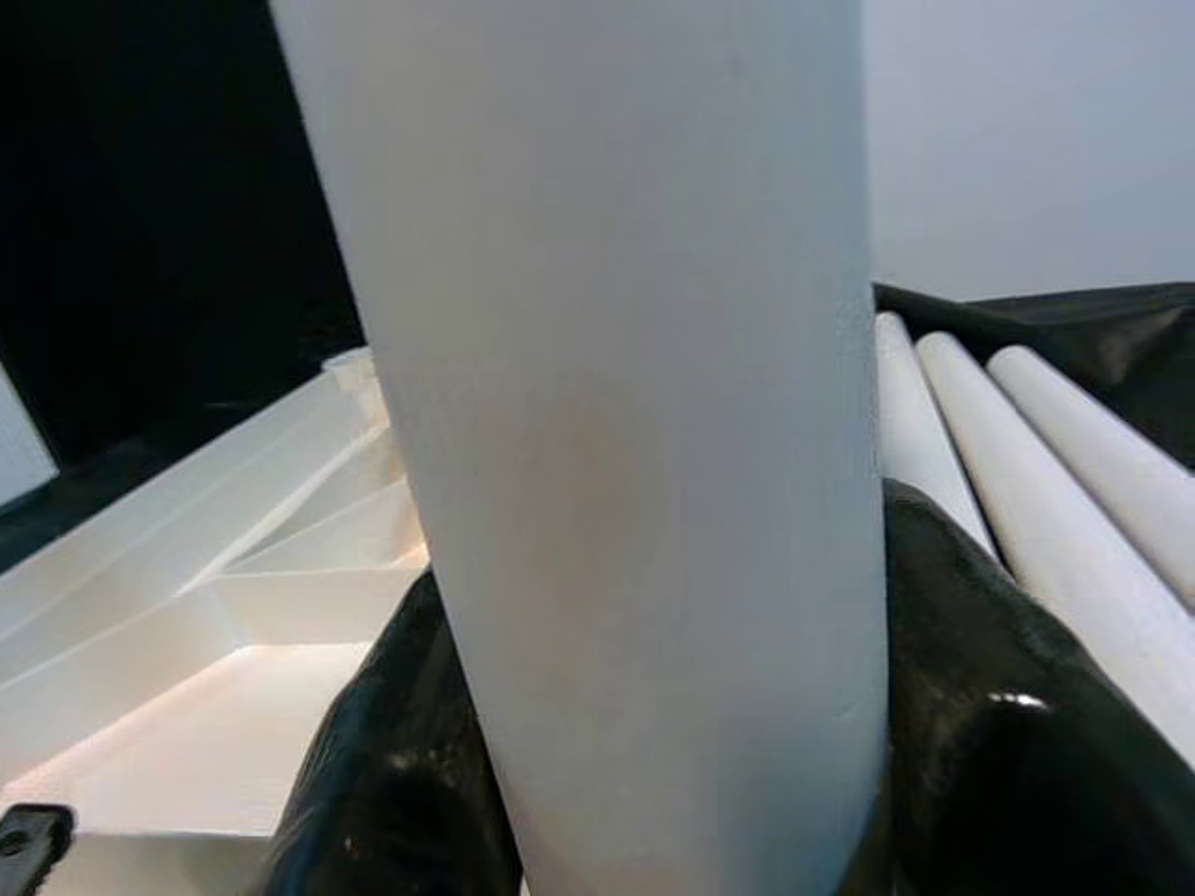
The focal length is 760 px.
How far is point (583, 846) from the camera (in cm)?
6.1
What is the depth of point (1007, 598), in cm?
6.1
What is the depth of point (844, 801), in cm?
6.0
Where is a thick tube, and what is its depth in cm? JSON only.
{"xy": [637, 587], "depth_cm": 5.3}
